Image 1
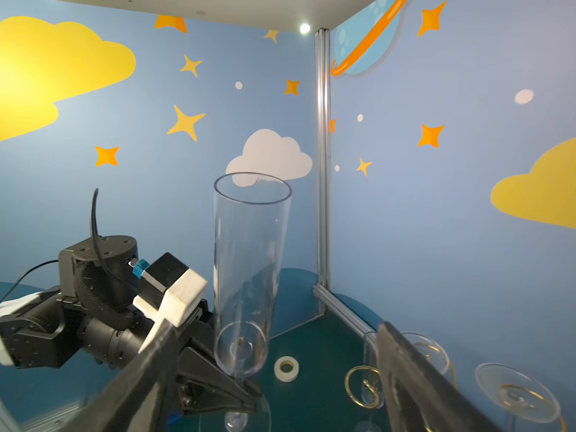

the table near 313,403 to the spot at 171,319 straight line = 24.6 inches
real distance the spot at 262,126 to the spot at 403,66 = 15.7 inches
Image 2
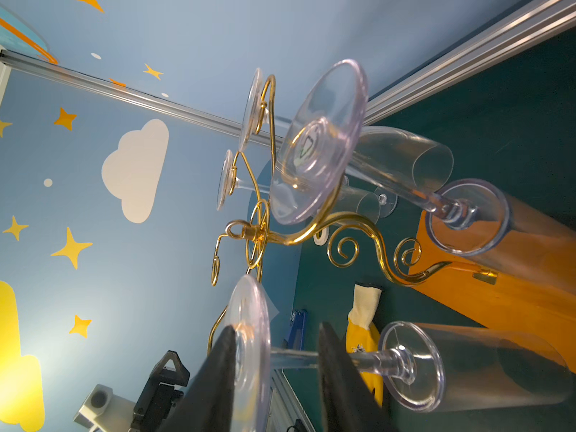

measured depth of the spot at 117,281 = 28.0 inches
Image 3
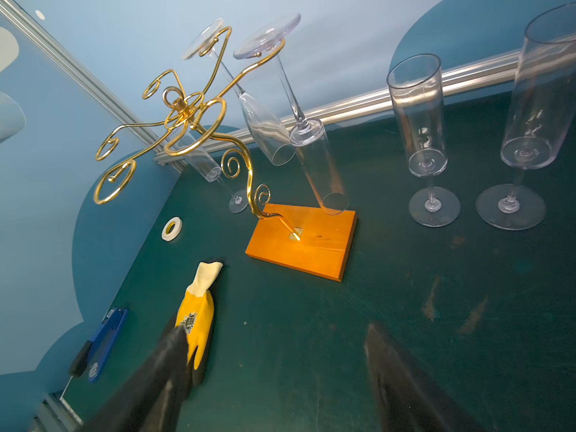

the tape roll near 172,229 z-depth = 29.4 inches
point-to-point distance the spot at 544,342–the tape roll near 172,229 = 31.3 inches
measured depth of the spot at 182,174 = 35.5 inches
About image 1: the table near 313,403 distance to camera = 26.4 inches
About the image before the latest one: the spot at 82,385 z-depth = 27.1 inches
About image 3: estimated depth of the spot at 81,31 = 21.8 inches
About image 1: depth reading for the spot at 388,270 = 28.6 inches
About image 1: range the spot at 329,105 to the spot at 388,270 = 20.4 inches
